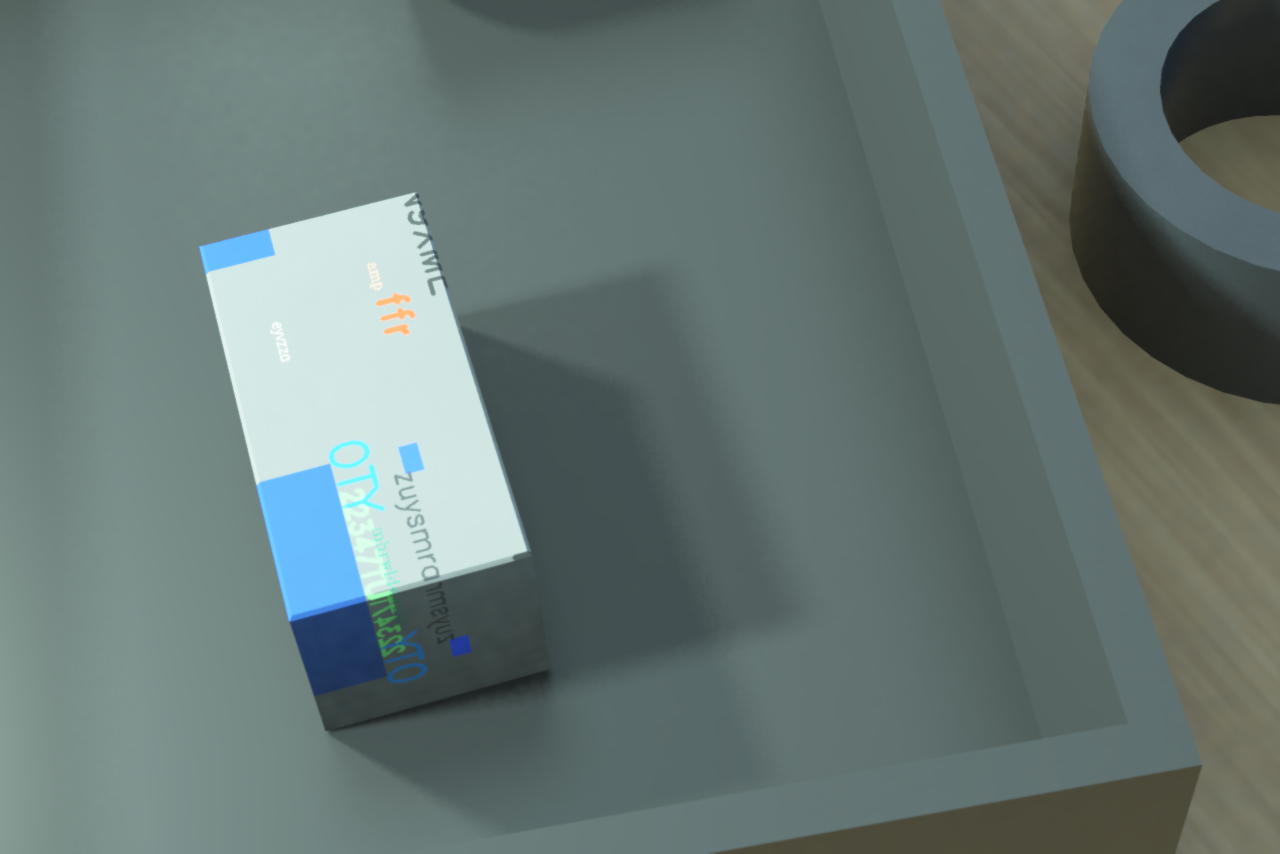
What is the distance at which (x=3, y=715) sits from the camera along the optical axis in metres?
0.535

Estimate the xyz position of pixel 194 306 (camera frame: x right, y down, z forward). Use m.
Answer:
(-0.110, -0.030, 0.599)

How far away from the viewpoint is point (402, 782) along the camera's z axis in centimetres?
52.1

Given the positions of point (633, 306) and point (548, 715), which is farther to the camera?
point (633, 306)

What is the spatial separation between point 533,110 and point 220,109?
0.272 ft

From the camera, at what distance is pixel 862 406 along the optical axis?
57.2 centimetres

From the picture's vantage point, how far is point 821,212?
23.87 inches

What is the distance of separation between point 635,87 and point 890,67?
0.093m

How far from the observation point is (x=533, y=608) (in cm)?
51.2

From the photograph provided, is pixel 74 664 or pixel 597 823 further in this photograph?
pixel 74 664

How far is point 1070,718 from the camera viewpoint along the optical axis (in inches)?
19.20

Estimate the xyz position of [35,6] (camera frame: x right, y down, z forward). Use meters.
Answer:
(-0.165, -0.115, 0.662)

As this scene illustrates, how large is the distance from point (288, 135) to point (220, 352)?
0.071 meters

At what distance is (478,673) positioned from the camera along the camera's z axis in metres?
0.527

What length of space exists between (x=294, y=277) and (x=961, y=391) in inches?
5.97

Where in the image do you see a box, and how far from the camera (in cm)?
(375,462), 51.0 cm

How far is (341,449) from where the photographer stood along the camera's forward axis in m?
0.512

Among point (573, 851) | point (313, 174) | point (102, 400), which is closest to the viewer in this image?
point (573, 851)
